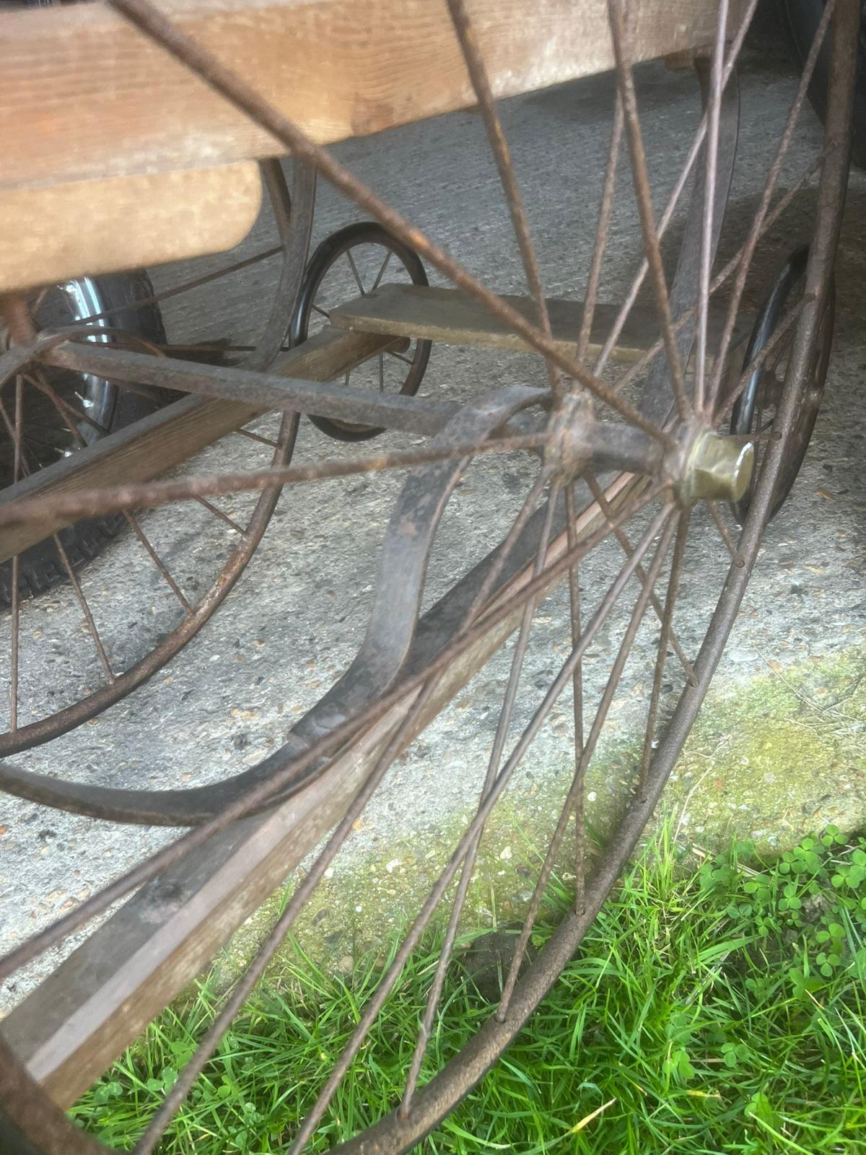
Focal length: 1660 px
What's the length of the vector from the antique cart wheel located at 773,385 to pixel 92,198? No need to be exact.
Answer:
approximately 667 mm
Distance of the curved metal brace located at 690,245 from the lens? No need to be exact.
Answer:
approximately 1245 mm
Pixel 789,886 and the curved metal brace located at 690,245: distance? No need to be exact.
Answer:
approximately 476 mm
